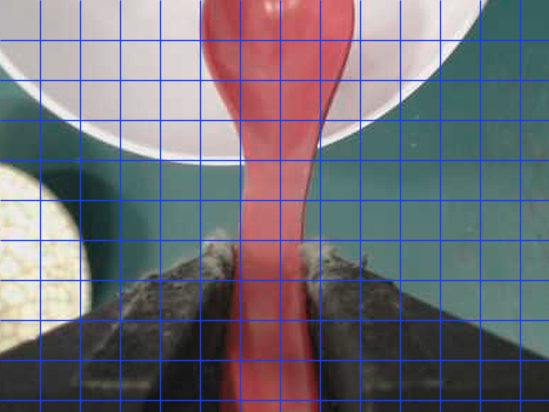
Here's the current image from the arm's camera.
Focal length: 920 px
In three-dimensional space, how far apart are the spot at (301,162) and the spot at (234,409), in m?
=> 0.049 meters
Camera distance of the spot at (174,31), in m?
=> 0.281 meters
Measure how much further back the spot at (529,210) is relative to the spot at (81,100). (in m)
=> 0.051 meters
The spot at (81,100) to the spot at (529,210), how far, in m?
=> 0.147 meters
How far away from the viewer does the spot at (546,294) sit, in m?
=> 0.302 meters
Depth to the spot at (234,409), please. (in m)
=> 0.144 meters
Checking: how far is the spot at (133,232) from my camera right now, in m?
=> 0.318 meters
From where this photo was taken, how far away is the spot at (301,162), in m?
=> 0.170 meters
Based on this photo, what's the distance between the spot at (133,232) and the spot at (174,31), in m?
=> 0.074 meters
